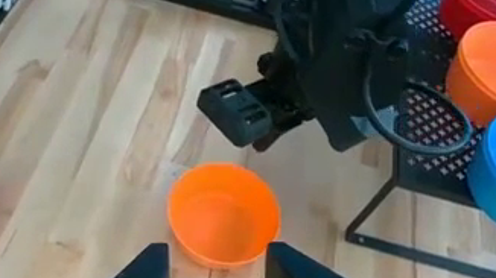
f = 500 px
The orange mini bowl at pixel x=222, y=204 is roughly 0.11 metres across.
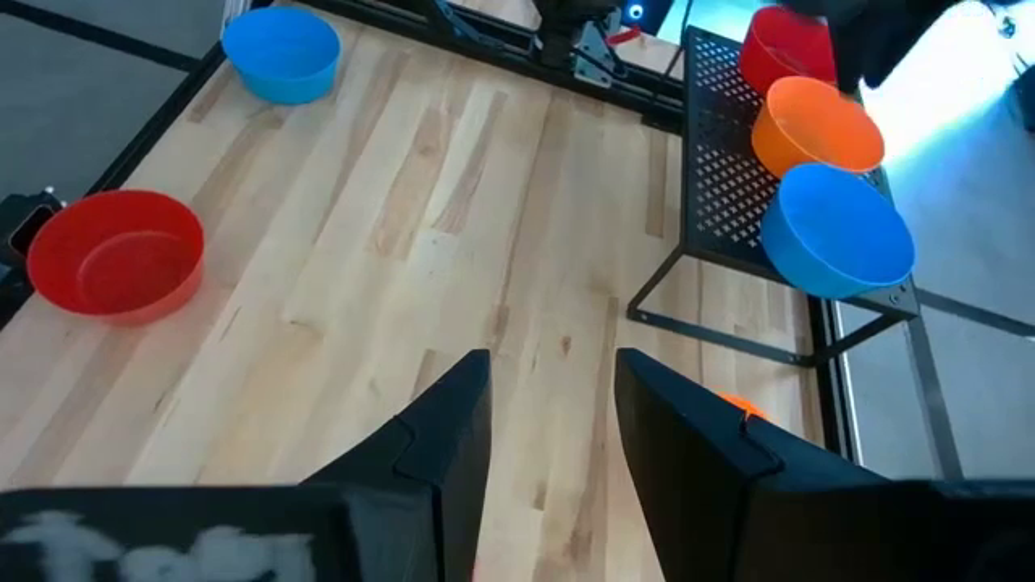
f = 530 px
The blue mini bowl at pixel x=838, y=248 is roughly 0.12 metres across.
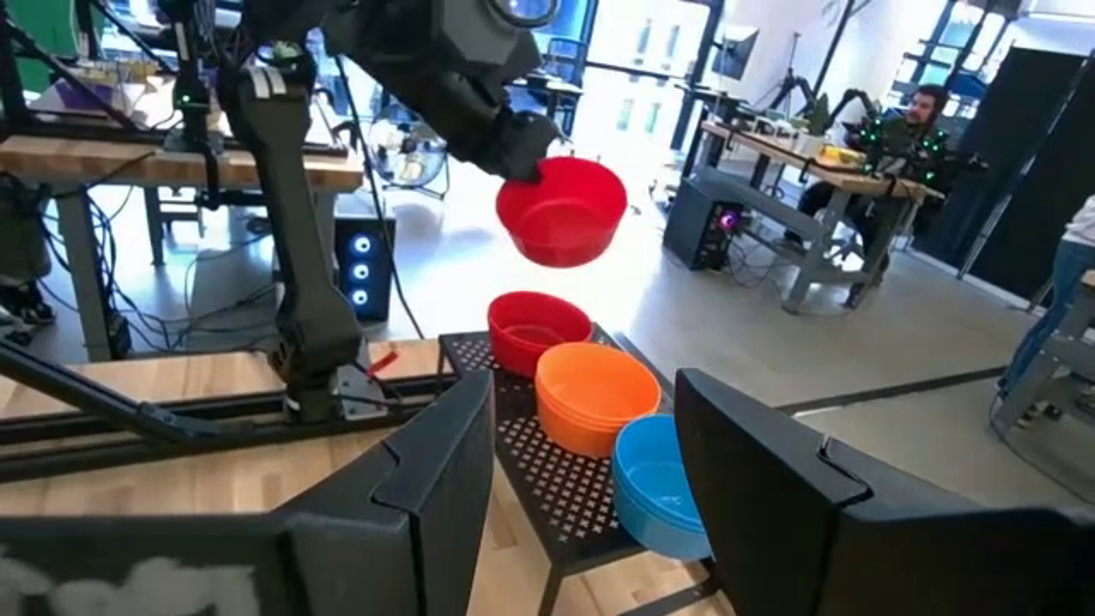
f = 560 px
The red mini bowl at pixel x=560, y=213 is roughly 0.10 metres across.
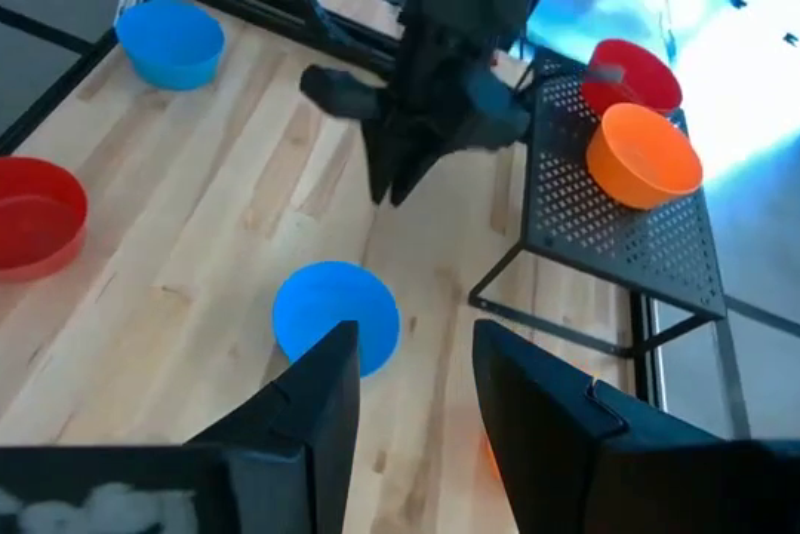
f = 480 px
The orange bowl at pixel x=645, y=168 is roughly 0.11 metres across.
